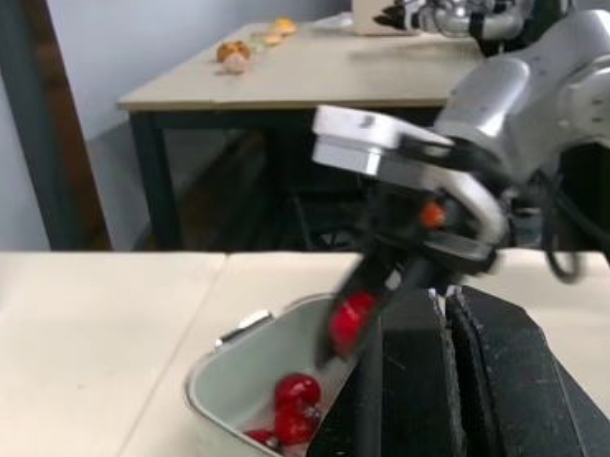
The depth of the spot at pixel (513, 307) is 8.3 cm.
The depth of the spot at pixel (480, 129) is 33.9 cm.
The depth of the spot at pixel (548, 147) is 35.4 cm.
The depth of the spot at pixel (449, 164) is 31.5 cm.
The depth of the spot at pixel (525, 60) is 37.0 cm.
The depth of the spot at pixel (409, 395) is 6.5 cm.
